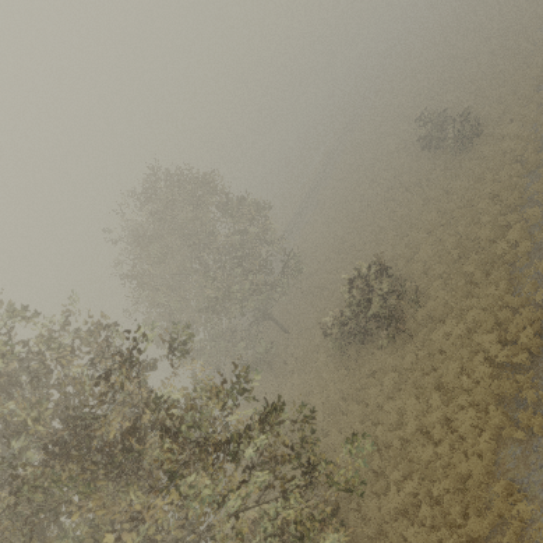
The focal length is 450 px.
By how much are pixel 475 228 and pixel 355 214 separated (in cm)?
1679

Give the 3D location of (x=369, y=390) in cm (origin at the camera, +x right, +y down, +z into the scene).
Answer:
(434, 525, 1947)

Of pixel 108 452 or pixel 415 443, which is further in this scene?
pixel 415 443

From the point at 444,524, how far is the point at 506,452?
2.78 m

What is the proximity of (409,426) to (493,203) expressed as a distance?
12.0 metres

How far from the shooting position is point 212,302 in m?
25.8

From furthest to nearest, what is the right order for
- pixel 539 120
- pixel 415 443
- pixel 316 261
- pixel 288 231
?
pixel 288 231
pixel 316 261
pixel 539 120
pixel 415 443

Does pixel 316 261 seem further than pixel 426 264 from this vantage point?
Yes

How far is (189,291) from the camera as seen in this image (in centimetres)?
2668

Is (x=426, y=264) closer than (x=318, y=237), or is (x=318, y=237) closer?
(x=426, y=264)

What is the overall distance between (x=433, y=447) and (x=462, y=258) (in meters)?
9.91

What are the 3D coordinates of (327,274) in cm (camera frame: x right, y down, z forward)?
(409, 24, 3226)

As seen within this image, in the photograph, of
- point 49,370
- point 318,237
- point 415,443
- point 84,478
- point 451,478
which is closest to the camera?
point 84,478

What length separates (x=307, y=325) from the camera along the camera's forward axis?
29.2 m

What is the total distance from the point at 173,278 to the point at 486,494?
2023 cm

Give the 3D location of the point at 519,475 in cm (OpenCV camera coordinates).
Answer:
(688, 563, 1204)

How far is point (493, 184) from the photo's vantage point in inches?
883

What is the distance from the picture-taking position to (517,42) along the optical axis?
33025mm
